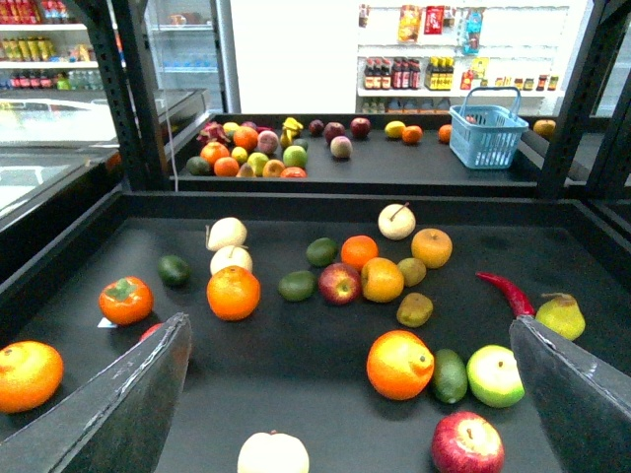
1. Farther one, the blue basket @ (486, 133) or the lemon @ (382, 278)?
blue basket
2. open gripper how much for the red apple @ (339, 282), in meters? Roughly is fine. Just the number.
0.08
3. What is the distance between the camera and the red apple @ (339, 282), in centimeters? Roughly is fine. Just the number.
74
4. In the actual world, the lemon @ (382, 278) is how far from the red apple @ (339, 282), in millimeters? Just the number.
81
